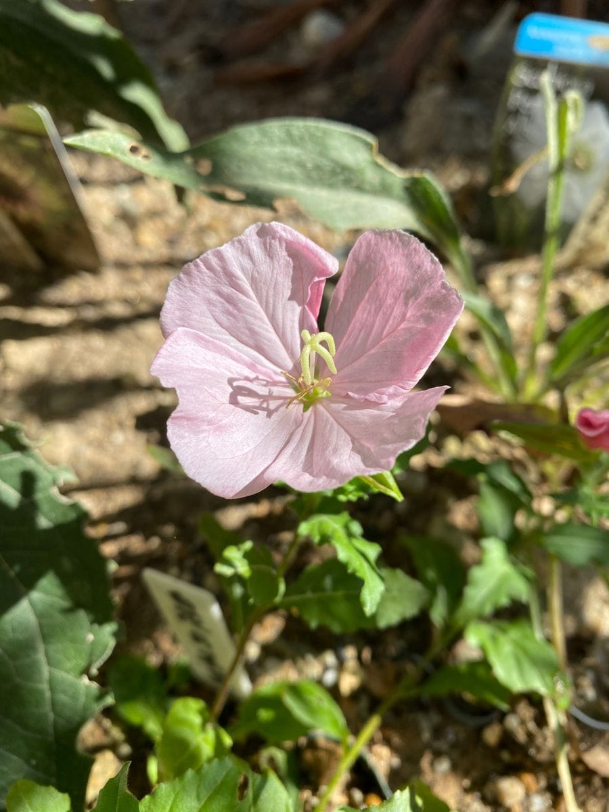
Along the camera's viewing axis, the flower stem near (557, 155) is 25 cm out.
The estimated depth of the pale pink flower near (296, 366) from the camera is 18 cm.
The pale pink flower near (296, 366) is approximately 5 cm in width.
